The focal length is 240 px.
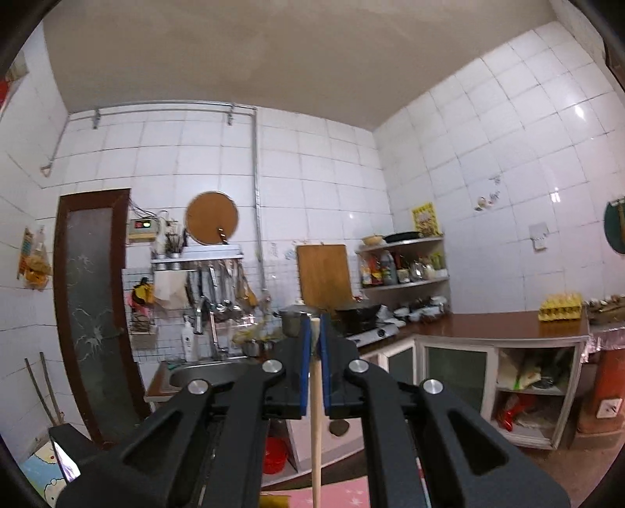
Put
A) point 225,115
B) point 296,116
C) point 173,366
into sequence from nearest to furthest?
point 173,366, point 225,115, point 296,116

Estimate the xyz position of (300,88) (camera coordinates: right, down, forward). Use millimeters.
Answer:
(-106, -1375, 1622)

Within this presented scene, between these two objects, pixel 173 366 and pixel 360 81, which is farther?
pixel 360 81

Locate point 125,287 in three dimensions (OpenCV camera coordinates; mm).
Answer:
(-1159, 188, 1152)

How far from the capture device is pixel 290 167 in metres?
1.84

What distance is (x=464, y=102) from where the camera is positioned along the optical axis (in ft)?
4.54

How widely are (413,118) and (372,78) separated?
595mm

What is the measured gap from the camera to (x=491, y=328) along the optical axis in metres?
1.06

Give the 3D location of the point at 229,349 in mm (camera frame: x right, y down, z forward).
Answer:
(-518, 573, 1354)

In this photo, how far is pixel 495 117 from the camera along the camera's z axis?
3.866 feet

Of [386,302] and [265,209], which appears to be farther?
[386,302]

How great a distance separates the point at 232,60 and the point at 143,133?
2.764 feet

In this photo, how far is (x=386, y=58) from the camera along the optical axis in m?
1.31

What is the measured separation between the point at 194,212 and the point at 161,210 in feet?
0.77

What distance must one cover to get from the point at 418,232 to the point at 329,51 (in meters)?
1.58

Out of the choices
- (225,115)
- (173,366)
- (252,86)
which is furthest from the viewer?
(225,115)

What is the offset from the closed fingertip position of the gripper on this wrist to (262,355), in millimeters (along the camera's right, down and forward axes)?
(-306, 558, 1209)

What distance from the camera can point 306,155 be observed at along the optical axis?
1927mm

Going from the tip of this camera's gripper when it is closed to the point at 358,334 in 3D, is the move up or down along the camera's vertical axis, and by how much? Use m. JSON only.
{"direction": "down", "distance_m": 0.407}

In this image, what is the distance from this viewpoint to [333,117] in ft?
6.89

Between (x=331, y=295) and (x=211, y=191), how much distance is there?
3.730 feet

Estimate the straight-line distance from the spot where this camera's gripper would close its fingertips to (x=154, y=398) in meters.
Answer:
1.01

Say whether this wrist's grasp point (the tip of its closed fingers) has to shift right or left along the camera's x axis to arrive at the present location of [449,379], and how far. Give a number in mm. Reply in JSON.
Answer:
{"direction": "right", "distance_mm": 818}

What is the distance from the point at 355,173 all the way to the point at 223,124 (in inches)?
49.90

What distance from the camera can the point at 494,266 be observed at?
4.508 ft

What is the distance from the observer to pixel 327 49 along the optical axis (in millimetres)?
1218

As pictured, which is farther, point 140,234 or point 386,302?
point 386,302
